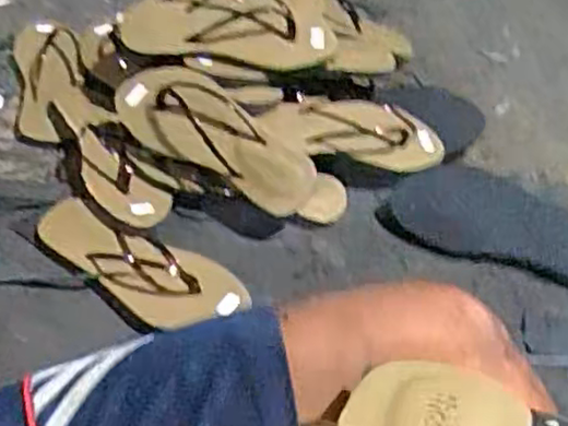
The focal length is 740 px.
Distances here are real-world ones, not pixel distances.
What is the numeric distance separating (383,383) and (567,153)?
2.385ft

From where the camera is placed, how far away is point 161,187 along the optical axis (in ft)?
2.588

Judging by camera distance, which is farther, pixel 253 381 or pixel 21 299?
pixel 21 299

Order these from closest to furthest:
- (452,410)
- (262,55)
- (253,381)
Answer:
(452,410), (253,381), (262,55)

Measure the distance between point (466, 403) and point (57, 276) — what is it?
1.683 feet

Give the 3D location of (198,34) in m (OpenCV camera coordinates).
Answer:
(-0.094, -0.195, 0.803)

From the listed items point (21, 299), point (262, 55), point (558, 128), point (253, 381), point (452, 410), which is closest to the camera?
point (452, 410)

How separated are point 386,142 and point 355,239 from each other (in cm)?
11.3

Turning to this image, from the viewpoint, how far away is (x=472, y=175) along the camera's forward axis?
839 millimetres

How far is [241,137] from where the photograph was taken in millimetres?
761

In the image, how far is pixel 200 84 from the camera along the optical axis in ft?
2.511

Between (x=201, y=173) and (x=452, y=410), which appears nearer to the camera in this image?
(x=452, y=410)

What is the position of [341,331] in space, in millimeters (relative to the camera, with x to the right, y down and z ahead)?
(30, 61, 382)

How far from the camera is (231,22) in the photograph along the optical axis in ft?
2.602

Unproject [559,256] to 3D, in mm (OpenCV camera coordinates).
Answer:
(297, 46, 799)

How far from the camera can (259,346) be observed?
37.7 centimetres

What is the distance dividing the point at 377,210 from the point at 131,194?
0.885 ft

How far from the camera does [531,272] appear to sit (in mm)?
783

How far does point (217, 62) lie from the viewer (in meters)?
0.799

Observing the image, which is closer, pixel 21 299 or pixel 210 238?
pixel 21 299

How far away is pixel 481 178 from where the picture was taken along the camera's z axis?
0.843 metres

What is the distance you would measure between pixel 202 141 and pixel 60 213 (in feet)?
0.544

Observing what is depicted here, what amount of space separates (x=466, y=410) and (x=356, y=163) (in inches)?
21.31
